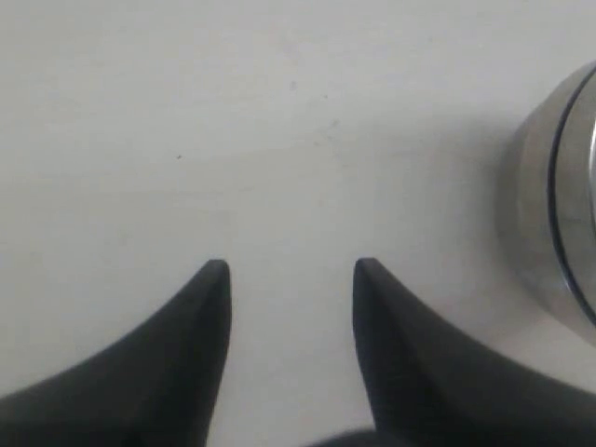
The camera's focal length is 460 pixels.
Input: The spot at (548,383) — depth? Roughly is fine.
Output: Depth: 7 cm.
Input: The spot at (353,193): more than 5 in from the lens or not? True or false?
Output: true
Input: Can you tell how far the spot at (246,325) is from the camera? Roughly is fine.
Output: It's 21 cm away.
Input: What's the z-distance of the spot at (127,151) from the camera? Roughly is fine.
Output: The camera is 21 cm from the spot at (127,151).
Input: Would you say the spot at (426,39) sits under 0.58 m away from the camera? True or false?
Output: true
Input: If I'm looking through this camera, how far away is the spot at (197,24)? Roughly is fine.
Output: I'd say 23 cm.
